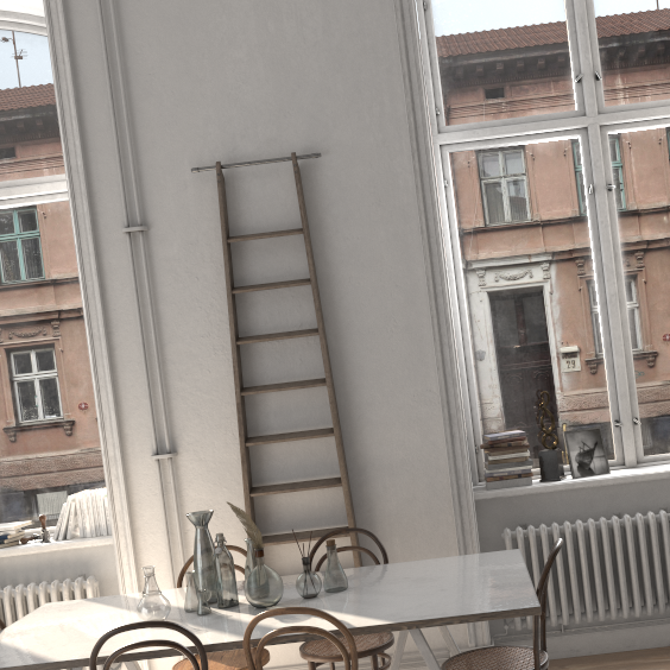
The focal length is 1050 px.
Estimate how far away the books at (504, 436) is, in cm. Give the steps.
Opposite edges: (482, 438), (526, 434)
True size ≈ 24.0 cm
Size in the image = √((526 - 482)² + (438 - 434)²) = 44 px
Distance from the camera = focal length · true size / size in the image = 1050 · 24.0 / 44 = 572.7 cm
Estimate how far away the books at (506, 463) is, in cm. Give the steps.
Opposite edges: (485, 469), (531, 461)
True size ≈ 25.5 cm
Size in the image = √((531 - 485)² + (469 - 461)²) = 47 px
Distance from the camera = focal length · true size / size in the image = 1050 · 25.5 / 47 = 569.7 cm
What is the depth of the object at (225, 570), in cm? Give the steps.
Opposite edges: (222, 533), (227, 608)
True size ≈ 30.8 cm
Size in the image = √((227 - 222)² + (608 - 533)²) = 75 px
Distance from the camera = focal length · true size / size in the image = 1050 · 30.8 / 75 = 431.2 cm
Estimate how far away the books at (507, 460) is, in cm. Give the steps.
Opposite edges: (485, 462), (529, 457)
True size ≈ 24.2 cm
Size in the image = √((529 - 485)² + (462 - 457)²) = 44 px
Distance from the camera = focal length · true size / size in the image = 1050 · 24.2 / 44 = 577.5 cm
